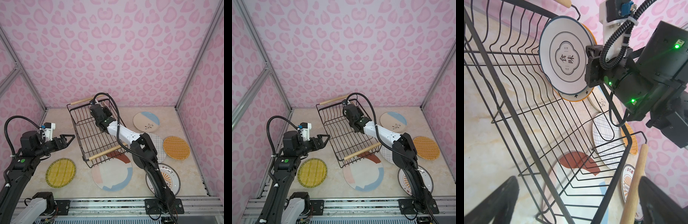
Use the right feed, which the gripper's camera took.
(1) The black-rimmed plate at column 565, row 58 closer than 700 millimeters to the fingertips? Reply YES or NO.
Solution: YES
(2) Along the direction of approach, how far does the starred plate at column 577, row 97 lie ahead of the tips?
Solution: around 32.0 centimeters
